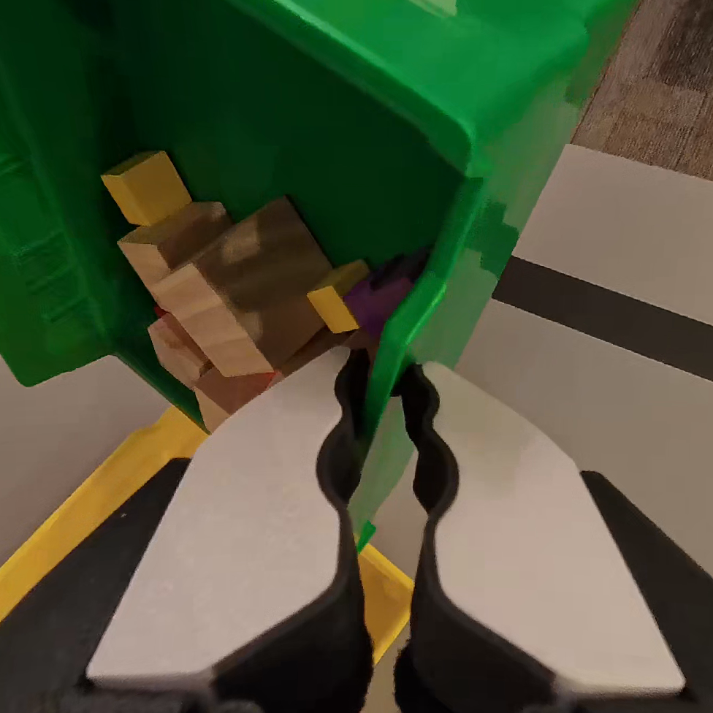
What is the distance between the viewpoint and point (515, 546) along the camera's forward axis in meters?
0.076

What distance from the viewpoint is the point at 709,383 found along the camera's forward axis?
44.0 centimetres

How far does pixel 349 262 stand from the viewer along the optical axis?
215 mm

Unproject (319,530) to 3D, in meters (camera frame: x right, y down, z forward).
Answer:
(-0.005, 0.024, 0.080)

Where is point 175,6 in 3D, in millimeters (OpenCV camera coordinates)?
(-57, -111, 206)

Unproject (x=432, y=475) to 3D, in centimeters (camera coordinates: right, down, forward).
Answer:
(1.3, 2.1, 9.8)

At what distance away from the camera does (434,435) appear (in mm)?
99

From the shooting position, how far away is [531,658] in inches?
2.42

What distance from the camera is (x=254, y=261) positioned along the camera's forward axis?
21.3 centimetres

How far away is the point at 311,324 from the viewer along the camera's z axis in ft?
0.719

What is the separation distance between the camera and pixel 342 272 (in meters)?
0.208

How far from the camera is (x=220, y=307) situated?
0.209 meters
